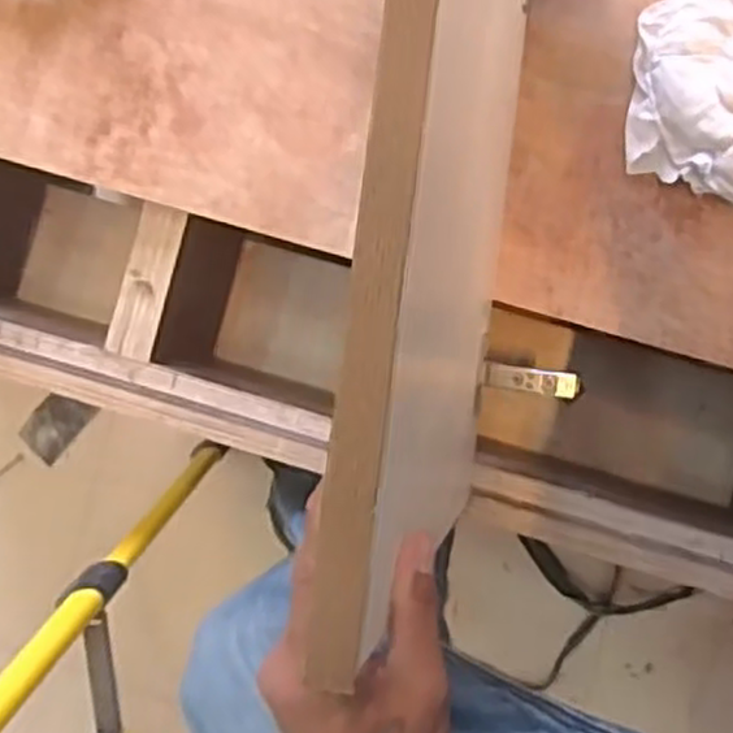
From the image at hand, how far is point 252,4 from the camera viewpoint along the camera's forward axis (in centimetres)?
74.3

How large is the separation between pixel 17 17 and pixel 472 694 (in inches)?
24.79

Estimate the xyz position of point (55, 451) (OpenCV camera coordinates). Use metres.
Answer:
(-0.350, 0.093, 1.187)

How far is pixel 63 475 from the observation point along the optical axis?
1.20 metres

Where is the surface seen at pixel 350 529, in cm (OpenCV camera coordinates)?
(-0.3, 6.5, 39.5)

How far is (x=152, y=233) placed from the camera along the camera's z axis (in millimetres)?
792

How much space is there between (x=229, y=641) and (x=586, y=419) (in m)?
0.40

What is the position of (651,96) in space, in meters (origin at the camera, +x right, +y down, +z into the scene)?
(0.212, -0.202, 0.647)

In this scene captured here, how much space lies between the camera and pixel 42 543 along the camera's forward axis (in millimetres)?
1226

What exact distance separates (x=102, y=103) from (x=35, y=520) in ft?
2.00

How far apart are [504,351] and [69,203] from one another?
451 mm

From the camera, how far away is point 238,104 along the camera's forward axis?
74.9cm

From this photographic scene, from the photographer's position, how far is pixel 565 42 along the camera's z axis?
2.251 feet

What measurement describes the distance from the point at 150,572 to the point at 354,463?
2.756 feet

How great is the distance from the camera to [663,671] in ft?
3.25

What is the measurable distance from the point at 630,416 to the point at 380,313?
504mm

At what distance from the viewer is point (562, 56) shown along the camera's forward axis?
2.255 feet

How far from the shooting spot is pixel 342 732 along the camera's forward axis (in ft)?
1.40
